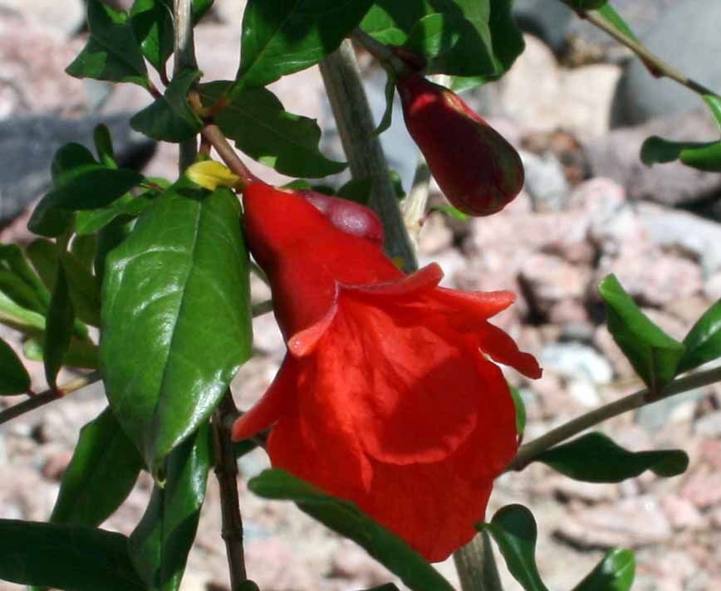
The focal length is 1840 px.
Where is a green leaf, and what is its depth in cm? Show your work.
Position in the image: (175, 316)
Edges: (153, 471), (198, 187)
Apparent size = sqrt((198 - 153)^2 + (471 - 187)^2) = 288 px
Real size ≈ 3.9 cm
Depth = focal length * real size / apparent size = 1840 * 3.9 / 288 = 24.9 cm
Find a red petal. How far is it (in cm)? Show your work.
Position in the image: (268, 403)
Edges: (239, 440), (296, 368)
Apparent size = sqrt((296 - 239)^2 + (440 - 368)^2) = 92 px
Real size ≈ 1.3 cm
Depth = focal length * real size / apparent size = 1840 * 1.3 / 92 = 26.0 cm
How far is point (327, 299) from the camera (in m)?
0.255
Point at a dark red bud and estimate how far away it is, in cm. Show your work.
Position in the image: (460, 148)
Edges: (404, 79), (505, 205)
Apparent size = sqrt((505 - 404)^2 + (205 - 79)^2) = 161 px
Real size ≈ 2.6 cm
Depth = focal length * real size / apparent size = 1840 * 2.6 / 161 = 29.7 cm
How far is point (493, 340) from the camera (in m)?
0.261
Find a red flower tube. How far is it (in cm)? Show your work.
Position in the image: (382, 376)
Edges: (259, 183), (472, 535)
Apparent size = sqrt((472 - 259)^2 + (535 - 183)^2) = 411 px
Real size ≈ 5.8 cm
Depth = focal length * real size / apparent size = 1840 * 5.8 / 411 = 26.0 cm
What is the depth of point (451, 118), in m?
0.293
